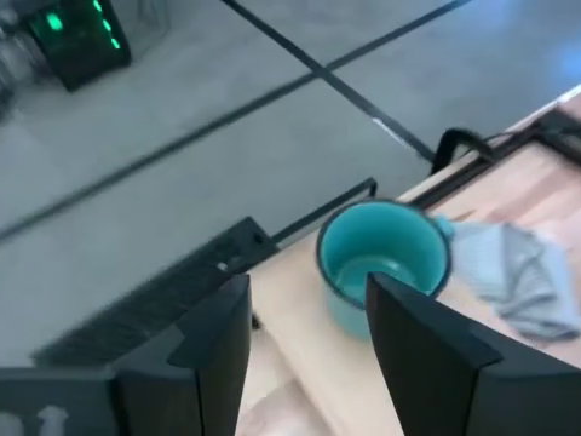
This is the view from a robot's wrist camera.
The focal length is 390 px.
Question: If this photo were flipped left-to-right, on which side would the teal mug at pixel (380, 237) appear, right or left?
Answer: left

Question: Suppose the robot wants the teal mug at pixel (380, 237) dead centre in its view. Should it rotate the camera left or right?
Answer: right

